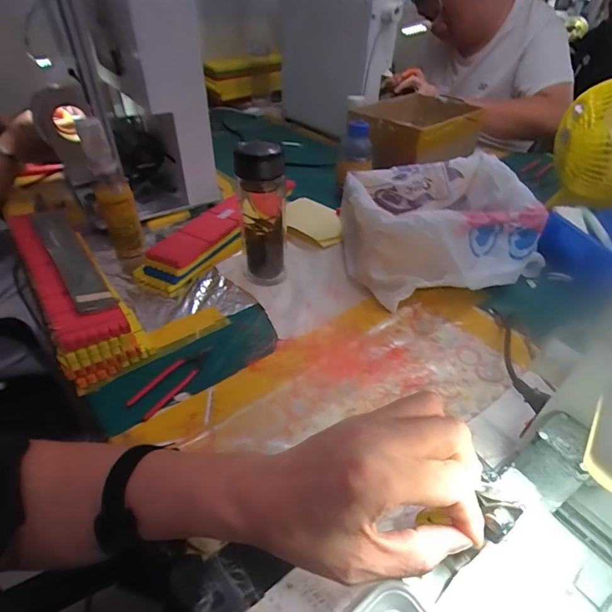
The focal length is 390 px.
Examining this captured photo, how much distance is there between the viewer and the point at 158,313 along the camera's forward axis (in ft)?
1.960

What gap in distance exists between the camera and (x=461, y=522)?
0.217 m

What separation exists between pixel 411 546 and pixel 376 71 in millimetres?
1244

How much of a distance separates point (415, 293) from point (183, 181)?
26.78 inches

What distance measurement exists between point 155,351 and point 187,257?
7.06 inches

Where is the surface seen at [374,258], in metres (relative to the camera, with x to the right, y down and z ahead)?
(0.096, -0.067, 0.548)

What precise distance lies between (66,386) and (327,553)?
1.009m

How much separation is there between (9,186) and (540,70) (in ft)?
5.318

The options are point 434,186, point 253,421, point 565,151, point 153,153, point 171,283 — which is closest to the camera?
point 253,421

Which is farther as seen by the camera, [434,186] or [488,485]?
[434,186]

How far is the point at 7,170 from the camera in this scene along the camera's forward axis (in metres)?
1.083

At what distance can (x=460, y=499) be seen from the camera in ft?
0.688

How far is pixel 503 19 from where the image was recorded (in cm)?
133.1

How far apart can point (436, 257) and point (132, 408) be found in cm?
42.1

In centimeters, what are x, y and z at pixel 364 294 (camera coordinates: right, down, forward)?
(9.0, -1.8, 60.1)

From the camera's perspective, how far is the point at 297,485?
0.229 meters

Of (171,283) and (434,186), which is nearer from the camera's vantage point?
(171,283)

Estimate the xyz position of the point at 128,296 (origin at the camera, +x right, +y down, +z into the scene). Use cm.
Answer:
(-29.3, -1.6, 64.5)

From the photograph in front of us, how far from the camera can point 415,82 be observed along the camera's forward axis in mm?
1266

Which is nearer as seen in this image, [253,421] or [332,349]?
[253,421]

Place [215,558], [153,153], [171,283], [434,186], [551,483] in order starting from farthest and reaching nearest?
1. [153,153]
2. [434,186]
3. [171,283]
4. [215,558]
5. [551,483]

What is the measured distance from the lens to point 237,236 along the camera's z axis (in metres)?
0.726

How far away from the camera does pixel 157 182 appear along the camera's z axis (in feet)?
3.307
